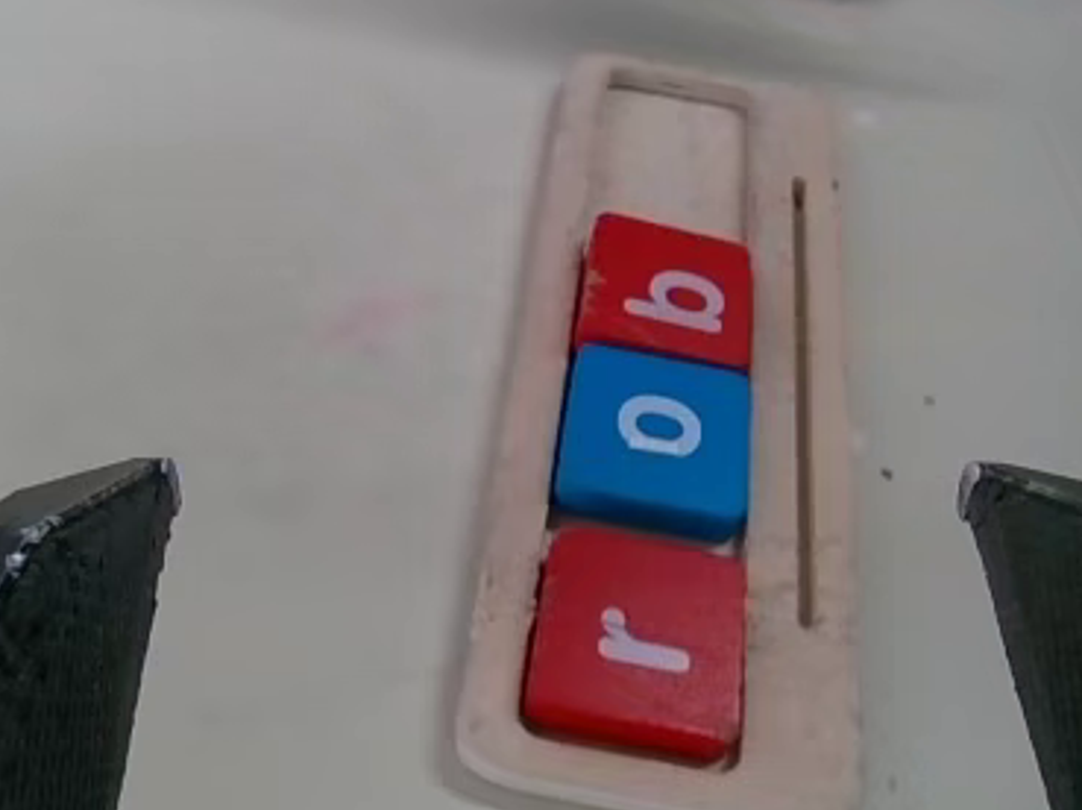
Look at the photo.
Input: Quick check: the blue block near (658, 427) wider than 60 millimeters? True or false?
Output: false
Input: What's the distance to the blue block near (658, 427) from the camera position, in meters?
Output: 0.181 meters, roughly.
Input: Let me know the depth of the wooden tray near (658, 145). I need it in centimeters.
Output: I'd estimate 23.1 centimeters.
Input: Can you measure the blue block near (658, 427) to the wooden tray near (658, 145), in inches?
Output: It comes to 3.0 inches.
